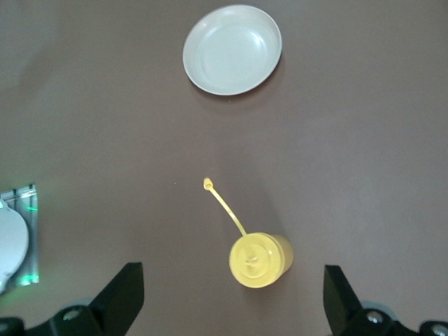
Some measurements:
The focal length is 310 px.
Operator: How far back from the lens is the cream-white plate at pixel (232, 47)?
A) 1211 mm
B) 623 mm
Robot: B)
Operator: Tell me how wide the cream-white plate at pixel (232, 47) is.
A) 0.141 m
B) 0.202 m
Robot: B)
